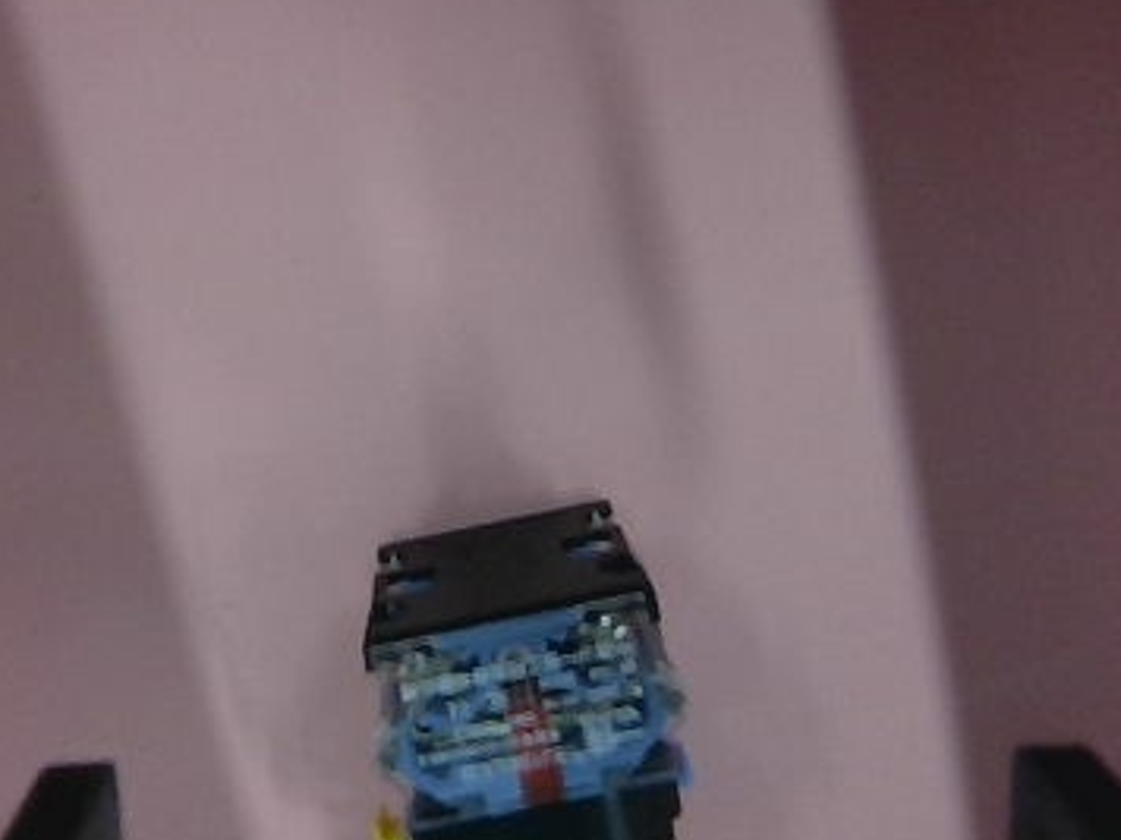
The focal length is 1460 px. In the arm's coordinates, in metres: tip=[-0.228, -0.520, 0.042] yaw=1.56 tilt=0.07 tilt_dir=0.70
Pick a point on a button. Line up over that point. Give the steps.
Button: pixel (524, 747)
Going straight down, the gripper lands at: (548, 755)
Offset right in the picture ~ -0.003 m
Offset up in the picture ~ 0.001 m
Picture right, in the arm's axes = (cos(yaw), sin(yaw)) = (cos(1.56), sin(1.56)) = (0.011, 1.000)
Picture up, in the arm's axes = (-sin(yaw), cos(yaw)) = (-1.000, 0.011)
Move = offset right * picture right + offset up * picture up = -0.003 * (0.011, 1.000) + 0.001 * (-1.000, 0.011) = (-0.001, -0.003) m
Goal = tip + move = (-0.228, -0.520) + (-0.001, -0.003) = (-0.229, -0.523) m
Distance to move = sqrt((-0.001)**2 + (-0.003)**2) = 0.003 m
Lined up before moving (within 0.02 m)? 0.003 < 0.02, so yes
